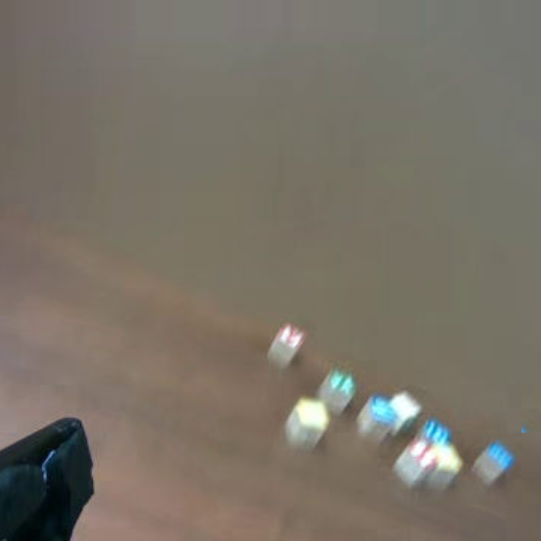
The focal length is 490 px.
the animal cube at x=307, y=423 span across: 0.038 meters
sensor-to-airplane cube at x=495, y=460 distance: 0.598 meters
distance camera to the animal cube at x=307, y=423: 0.492 meters
